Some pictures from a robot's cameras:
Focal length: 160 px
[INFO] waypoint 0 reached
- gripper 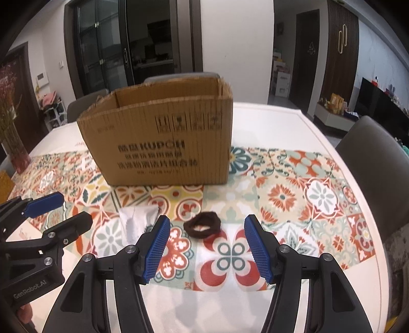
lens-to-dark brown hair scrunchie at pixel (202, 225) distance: 219mm
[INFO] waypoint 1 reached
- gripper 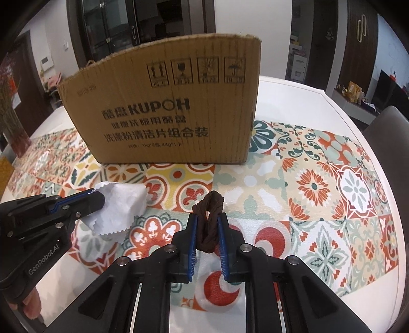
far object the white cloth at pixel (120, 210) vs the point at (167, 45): The white cloth at pixel (120, 210)
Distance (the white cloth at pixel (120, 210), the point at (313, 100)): 513mm
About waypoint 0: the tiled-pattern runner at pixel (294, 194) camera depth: 250mm
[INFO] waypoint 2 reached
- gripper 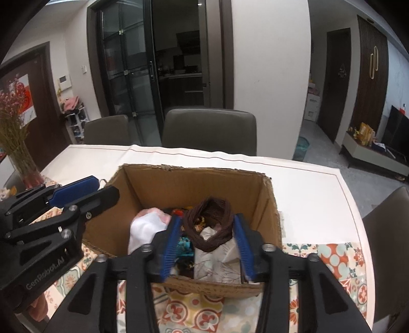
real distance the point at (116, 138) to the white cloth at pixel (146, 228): 633mm
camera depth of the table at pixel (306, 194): 361mm
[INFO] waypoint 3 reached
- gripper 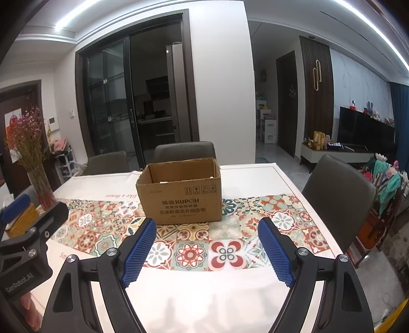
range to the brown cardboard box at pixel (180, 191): 406mm
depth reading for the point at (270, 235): 91mm
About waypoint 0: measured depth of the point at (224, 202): 247mm
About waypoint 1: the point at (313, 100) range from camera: 342mm
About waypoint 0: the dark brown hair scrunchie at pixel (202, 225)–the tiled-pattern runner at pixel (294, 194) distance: 169mm
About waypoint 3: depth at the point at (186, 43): 1140mm
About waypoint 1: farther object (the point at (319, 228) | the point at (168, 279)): The point at (319, 228)
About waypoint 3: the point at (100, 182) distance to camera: 778mm
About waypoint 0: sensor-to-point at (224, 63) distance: 1069mm
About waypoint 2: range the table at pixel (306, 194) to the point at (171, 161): 421mm
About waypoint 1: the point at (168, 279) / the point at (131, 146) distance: 168mm
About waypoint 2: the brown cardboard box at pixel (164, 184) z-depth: 249mm
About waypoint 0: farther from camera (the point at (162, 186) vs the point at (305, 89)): The point at (305, 89)
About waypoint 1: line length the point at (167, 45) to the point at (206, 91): 54mm
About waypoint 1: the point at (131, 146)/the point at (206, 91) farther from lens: The point at (131, 146)
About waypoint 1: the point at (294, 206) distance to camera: 162mm
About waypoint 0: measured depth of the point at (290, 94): 2790mm
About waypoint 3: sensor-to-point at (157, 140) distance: 3568mm
